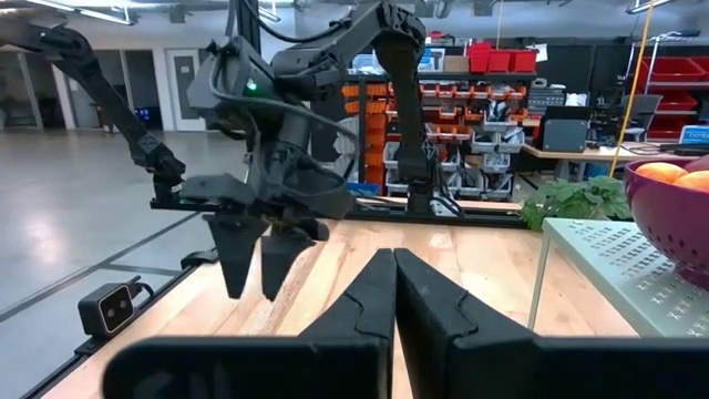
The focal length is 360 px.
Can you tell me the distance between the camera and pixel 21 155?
4760 mm

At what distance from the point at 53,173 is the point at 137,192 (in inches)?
59.56

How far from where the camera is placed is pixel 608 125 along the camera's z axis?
2699mm

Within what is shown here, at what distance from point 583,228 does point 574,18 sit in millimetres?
5037

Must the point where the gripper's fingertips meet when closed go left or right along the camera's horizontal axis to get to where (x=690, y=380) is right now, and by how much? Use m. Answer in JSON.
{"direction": "right", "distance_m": 0.023}

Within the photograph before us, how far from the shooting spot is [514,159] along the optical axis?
2321mm

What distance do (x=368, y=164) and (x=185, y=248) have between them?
145.4cm

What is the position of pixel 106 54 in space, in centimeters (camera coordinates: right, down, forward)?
(-318.4, -188.5, 453.5)

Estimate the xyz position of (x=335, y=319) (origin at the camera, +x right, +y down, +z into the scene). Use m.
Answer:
(-0.004, 0.021, 0.064)

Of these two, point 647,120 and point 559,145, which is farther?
point 647,120

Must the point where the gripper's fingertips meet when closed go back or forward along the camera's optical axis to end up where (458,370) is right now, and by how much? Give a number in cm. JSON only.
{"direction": "back", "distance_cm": 5.4}

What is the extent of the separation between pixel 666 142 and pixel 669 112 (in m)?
1.575

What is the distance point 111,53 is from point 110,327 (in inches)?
213.53

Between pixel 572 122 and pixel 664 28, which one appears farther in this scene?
pixel 664 28

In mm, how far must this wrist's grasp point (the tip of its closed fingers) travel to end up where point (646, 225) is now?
229

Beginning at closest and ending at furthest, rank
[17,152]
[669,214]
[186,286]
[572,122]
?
[669,214]
[186,286]
[572,122]
[17,152]

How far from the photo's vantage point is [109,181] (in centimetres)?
406.1

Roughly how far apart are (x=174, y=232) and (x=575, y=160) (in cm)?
284.6

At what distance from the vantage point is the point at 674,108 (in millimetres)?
3650

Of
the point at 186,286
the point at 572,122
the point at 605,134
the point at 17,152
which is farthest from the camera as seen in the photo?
the point at 17,152

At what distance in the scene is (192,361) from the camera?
0.116 ft

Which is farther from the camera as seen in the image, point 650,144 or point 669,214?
point 650,144

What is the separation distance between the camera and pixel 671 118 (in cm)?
361.9

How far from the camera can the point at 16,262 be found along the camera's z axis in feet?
7.304

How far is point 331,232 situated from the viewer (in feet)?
2.404

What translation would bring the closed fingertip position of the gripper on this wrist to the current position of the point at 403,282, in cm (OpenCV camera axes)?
(0.1, 0.0, -2.5)

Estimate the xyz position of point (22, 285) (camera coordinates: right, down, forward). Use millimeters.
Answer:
(-1852, 460, 1974)
